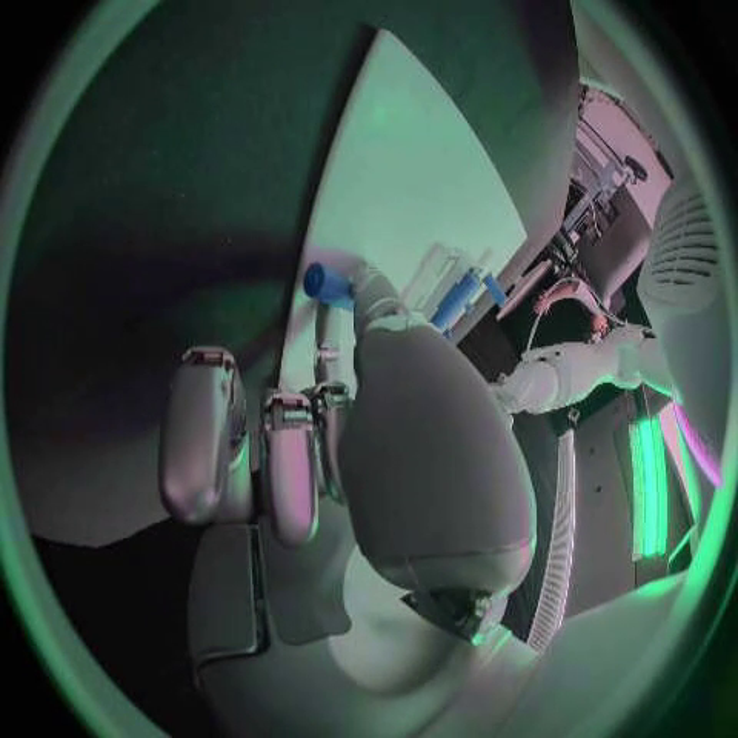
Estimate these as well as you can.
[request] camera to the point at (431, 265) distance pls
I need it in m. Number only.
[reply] 0.160
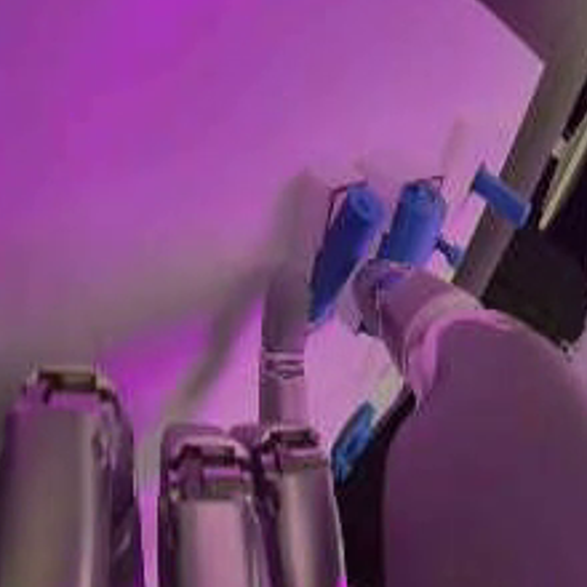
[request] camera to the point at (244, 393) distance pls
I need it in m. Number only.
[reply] 0.157
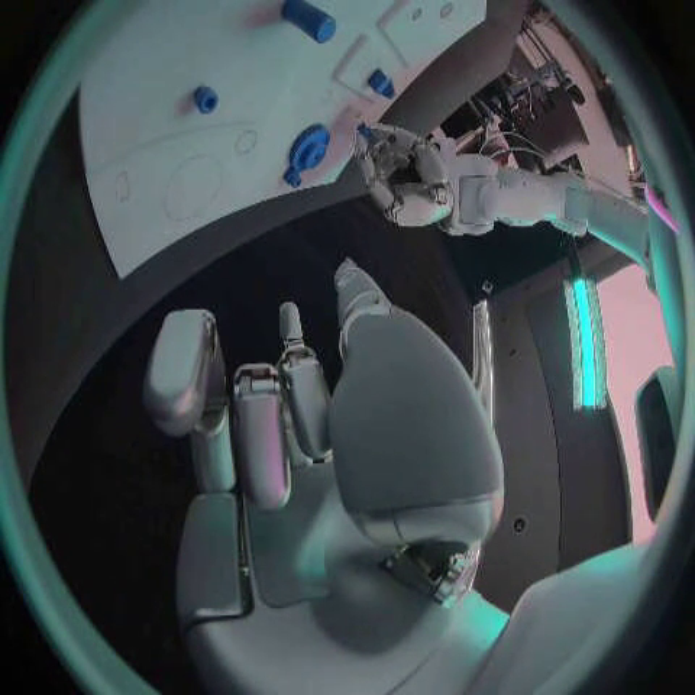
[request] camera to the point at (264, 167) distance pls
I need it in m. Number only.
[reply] 0.184
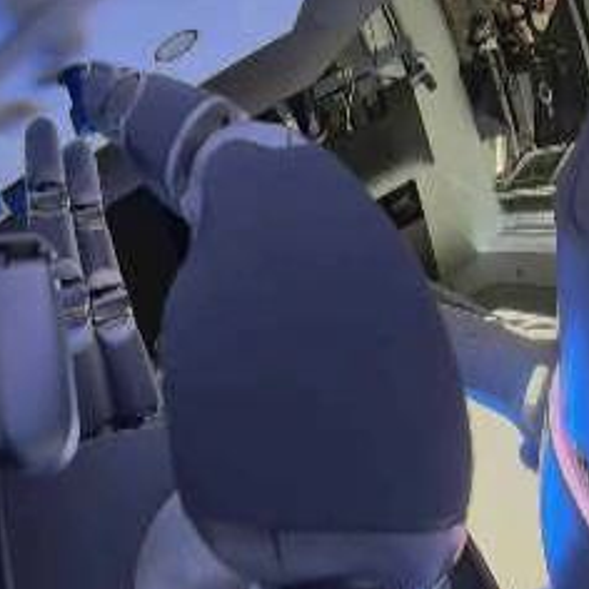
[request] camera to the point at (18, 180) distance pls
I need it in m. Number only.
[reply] 0.141
